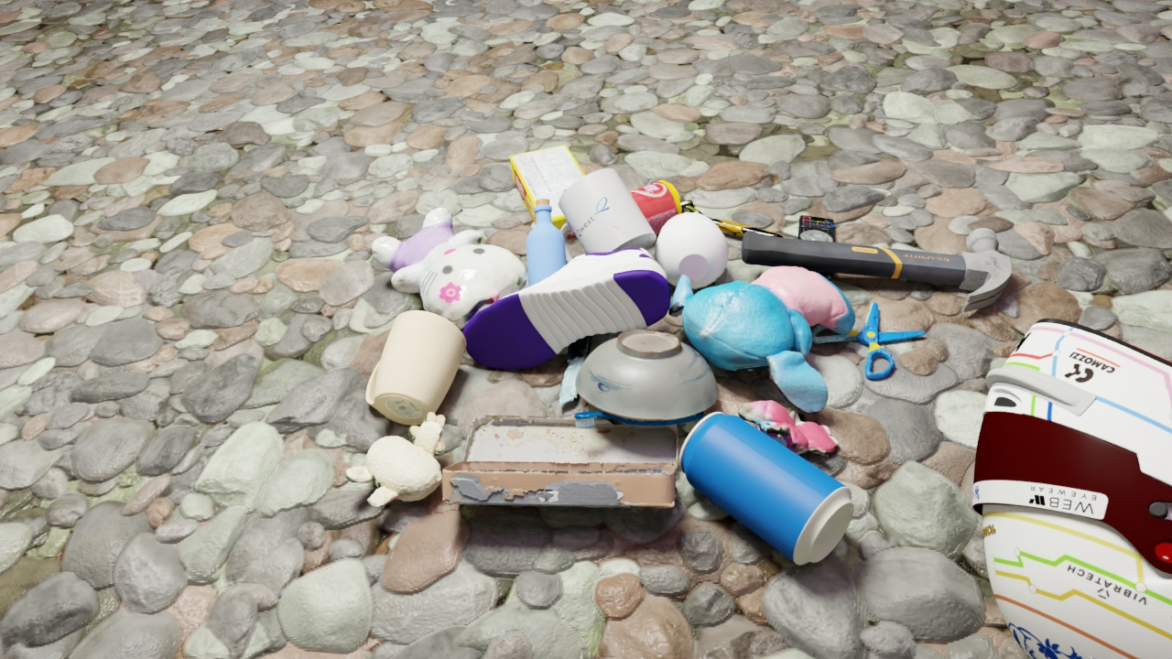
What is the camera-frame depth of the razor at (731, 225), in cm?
111.8
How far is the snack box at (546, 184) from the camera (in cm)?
121.3
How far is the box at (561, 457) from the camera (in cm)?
81.3
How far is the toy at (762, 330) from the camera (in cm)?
91.7
